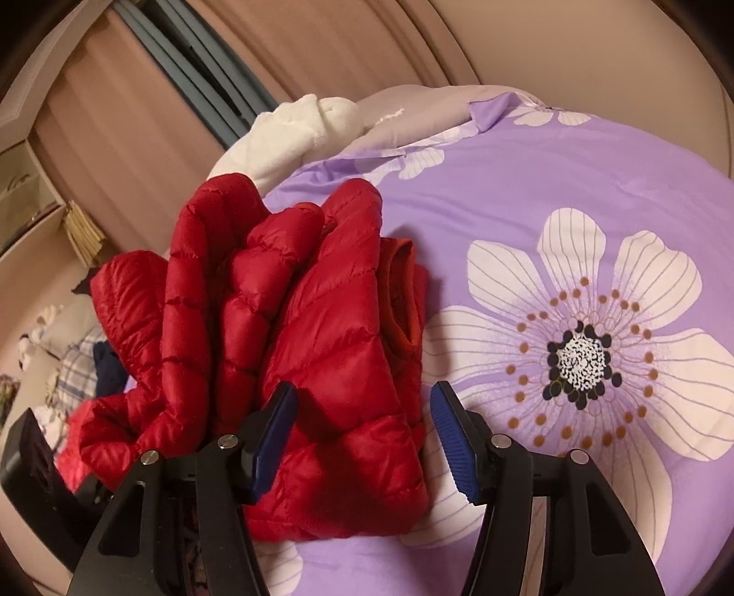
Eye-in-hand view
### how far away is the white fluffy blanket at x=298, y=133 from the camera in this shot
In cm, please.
Roughly 53 cm.

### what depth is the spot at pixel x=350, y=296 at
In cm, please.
13 cm.

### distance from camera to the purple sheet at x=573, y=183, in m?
0.20 m or so.

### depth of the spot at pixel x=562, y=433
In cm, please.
I'd say 11 cm.

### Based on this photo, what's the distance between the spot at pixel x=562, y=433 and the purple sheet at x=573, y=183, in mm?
Just about 233 mm.

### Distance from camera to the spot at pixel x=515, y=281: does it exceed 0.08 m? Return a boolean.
true

